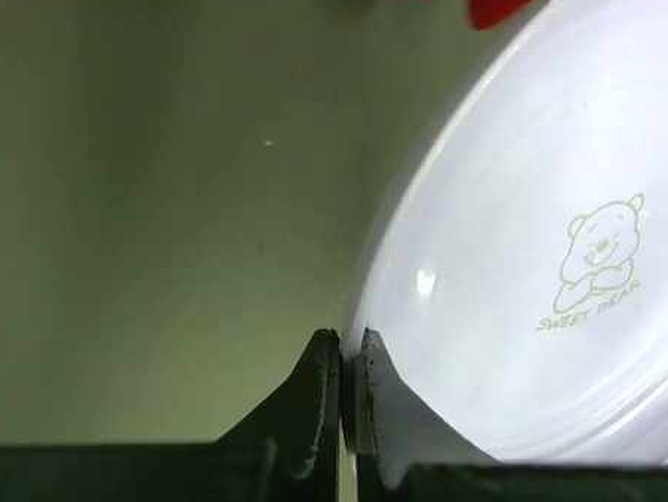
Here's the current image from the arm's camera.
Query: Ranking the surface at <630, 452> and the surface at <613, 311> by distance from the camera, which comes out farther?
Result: surface at <613, 311>
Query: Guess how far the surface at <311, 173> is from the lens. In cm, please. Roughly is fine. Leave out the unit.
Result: 36
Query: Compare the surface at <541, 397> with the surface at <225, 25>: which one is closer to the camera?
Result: surface at <541, 397>
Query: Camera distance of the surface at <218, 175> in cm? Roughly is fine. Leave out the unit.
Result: 34
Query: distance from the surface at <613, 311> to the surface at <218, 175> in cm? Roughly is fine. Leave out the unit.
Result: 22
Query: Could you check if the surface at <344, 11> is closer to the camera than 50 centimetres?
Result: yes
